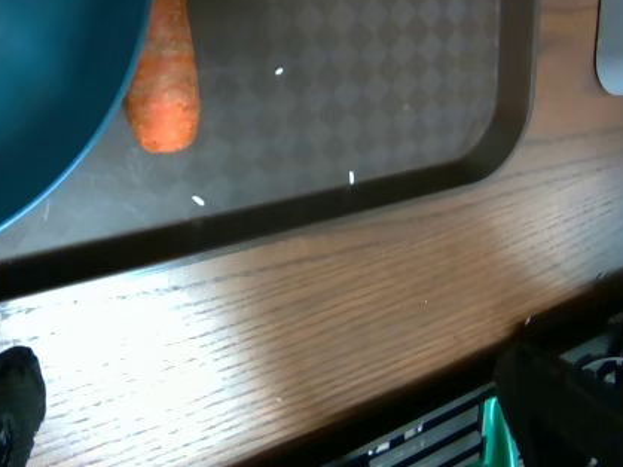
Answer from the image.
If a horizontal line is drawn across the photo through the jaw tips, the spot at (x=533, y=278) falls above it.
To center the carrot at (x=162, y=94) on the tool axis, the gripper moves 0.038 m to the left and 0.030 m up.
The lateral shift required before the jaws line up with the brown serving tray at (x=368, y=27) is 0.050 m to the right.
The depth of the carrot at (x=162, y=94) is 0.176 m.
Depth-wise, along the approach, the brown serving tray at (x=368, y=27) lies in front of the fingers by 0.179 m.
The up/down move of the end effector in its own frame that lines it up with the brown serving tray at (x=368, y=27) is 0.045 m up.
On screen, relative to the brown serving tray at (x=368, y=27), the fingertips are lower.
